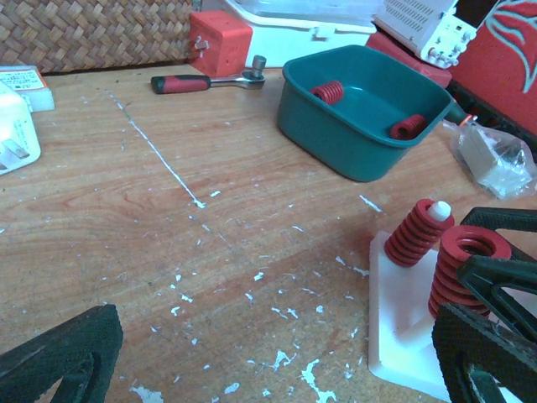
Q1. What lateral offset separates the teal bin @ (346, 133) from the gripper's fingertips? In cm, please. Roughly is fine.
A1. Right by 7 centimeters.

Q2. Is the orange block less than 61 centimeters away from the gripper tips or not?
A2. Yes.

Q3. How far ahead, along the approach direction, is the smaller red spring @ (418, 232) from the gripper fingers? In cm, please. Roughly is fine.
A3. 14 centimeters.

